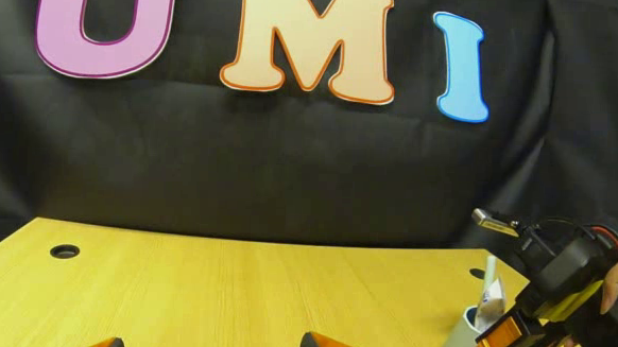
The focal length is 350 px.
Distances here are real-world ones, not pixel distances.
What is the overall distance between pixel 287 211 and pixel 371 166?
0.203 meters

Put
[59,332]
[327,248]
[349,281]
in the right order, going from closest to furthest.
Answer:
[59,332] → [349,281] → [327,248]

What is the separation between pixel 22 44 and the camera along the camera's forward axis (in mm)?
414

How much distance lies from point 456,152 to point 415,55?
26.2cm

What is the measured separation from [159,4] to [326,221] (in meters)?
0.579

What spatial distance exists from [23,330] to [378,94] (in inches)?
28.55

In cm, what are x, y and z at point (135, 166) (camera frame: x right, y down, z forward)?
(-31.4, -1.9, 56.2)

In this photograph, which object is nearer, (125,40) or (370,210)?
(125,40)

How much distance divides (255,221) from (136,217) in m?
0.240

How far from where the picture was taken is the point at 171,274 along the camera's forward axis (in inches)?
19.02

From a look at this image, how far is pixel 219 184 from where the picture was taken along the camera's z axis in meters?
0.622

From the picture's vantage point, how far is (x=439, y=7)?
0.644 meters

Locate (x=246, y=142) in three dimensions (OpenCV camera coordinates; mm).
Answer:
(-112, -64, 611)

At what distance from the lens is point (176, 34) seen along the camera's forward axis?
1.679ft

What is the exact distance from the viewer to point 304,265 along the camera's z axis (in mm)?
608

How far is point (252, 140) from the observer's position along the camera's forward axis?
0.613 metres

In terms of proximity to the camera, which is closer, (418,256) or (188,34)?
(188,34)

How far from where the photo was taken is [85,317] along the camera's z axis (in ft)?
1.035

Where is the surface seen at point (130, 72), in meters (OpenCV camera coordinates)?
(-0.296, -0.207, 0.504)

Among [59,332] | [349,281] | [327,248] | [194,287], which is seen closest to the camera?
[59,332]

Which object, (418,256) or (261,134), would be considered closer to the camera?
(261,134)

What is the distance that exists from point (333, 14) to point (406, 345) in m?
0.625

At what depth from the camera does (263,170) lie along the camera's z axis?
638 mm
